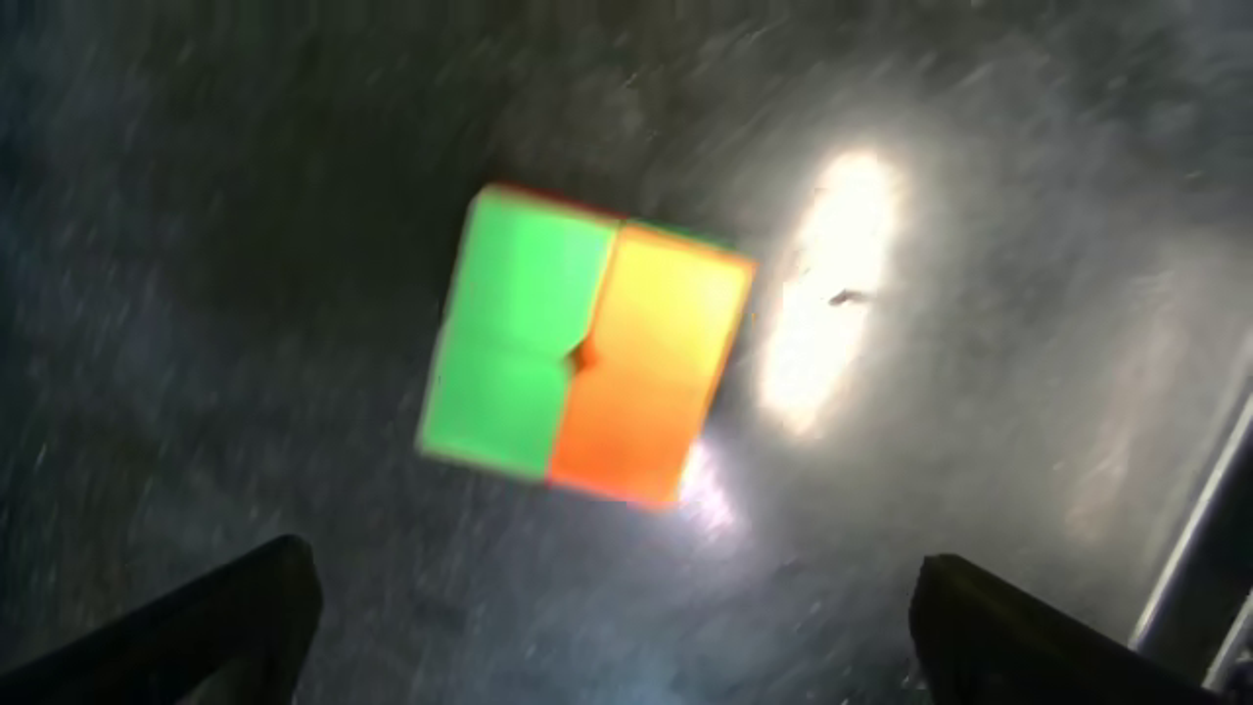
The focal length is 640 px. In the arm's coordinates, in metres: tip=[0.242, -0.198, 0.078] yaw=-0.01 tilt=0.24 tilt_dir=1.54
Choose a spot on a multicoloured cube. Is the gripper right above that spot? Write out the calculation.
Multicoloured cube: at (584, 367)
Spot straight below the gripper: (626, 460)
Error right in the image: about -0.009 m
Error up in the image: about 0.020 m
Image right, in the arm's axes = (cos(yaw), sin(yaw)) = (cos(-0.01), sin(-0.01)) = (1.000, -0.010)
Image up, in the arm's axes = (-sin(yaw), cos(yaw)) = (0.010, 1.000)
Move = error right * image right + error up * image up = -0.009 * (1.000, -0.010) + 0.020 * (0.010, 1.000) = (-0.009, 0.020) m
Target = tip + move = (0.242, -0.198) + (-0.009, 0.020) = (0.233, -0.178) m
Length of the move = sqrt((-0.009)^2 + 0.020^2) = 0.022 m
Lined up (within 0.02 m)? 0.022 >= 0.02, so no
